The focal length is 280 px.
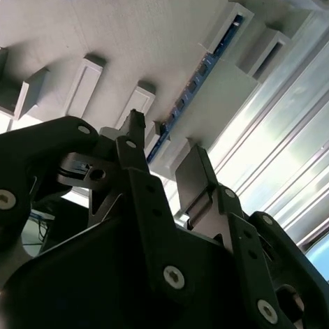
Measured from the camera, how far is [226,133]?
268 millimetres

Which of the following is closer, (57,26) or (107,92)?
(57,26)

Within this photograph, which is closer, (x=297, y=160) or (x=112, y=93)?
(x=112, y=93)

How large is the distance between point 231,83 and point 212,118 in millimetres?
34

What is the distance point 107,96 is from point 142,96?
0.106 ft

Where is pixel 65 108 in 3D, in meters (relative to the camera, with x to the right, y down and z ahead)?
(-0.084, -0.047, 0.227)

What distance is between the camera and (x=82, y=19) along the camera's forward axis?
202 mm

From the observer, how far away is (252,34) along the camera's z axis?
21.7cm

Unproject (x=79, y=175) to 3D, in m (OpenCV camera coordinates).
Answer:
(-0.033, 0.004, 0.108)

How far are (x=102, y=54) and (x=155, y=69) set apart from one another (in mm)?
44

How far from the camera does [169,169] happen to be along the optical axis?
27.9 cm

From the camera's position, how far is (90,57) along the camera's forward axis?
217 millimetres

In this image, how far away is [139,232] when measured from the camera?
0.241 feet

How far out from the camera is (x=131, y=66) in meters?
0.223

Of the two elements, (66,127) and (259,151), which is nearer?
(66,127)

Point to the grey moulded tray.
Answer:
(96, 31)

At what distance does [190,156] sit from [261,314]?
0.325 feet

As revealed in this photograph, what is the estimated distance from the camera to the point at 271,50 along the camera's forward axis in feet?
0.676
